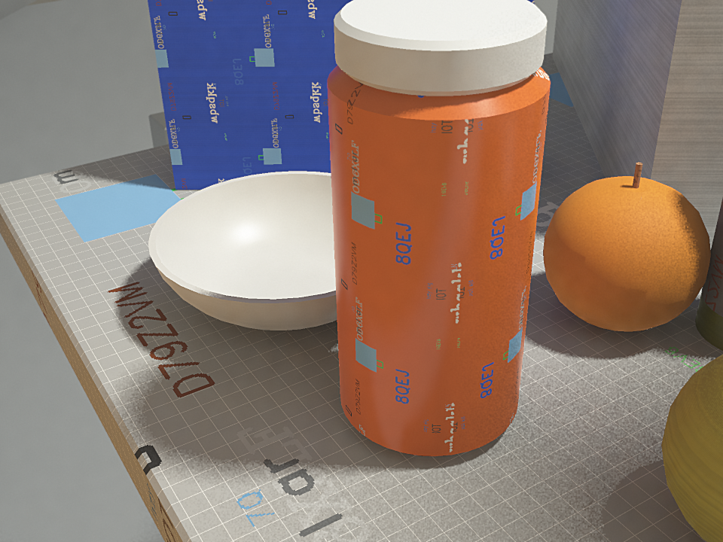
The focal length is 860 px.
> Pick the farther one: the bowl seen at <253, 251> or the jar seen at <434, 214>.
bowl
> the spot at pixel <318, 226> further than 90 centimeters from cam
no
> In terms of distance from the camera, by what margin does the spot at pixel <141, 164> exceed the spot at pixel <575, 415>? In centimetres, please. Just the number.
19.7
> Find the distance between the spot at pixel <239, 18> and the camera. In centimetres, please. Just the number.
43.2
